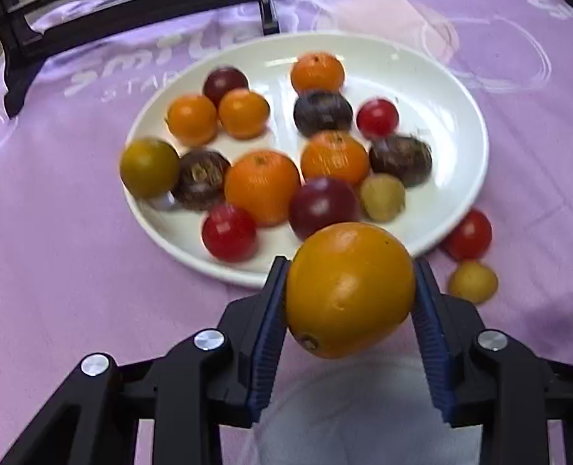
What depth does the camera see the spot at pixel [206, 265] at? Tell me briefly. It's roughly 7.7 in from the lens.
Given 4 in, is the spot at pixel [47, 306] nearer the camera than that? No
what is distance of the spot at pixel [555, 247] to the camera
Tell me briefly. About 8.2 in.
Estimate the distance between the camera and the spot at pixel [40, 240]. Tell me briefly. 10.3 in from the camera.
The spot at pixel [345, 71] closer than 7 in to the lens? No
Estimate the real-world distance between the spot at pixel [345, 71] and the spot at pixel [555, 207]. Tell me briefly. About 8.4 in.
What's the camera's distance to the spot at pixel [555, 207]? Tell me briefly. Around 8.8 in.
